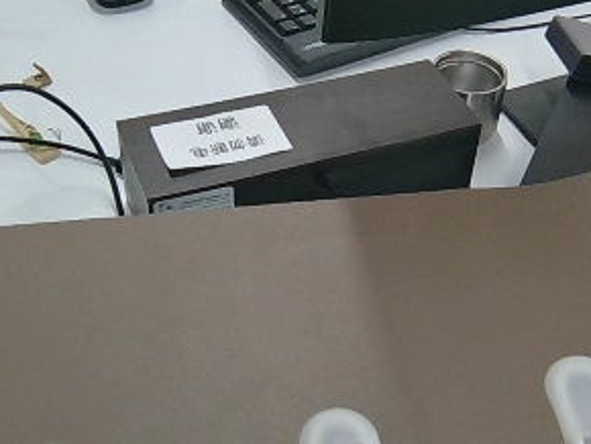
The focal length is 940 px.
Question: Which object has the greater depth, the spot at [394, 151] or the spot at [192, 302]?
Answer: the spot at [394, 151]

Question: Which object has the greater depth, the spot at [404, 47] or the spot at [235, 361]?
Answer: the spot at [404, 47]

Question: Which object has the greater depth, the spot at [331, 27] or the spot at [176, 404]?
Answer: the spot at [331, 27]

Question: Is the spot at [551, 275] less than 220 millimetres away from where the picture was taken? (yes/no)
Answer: no

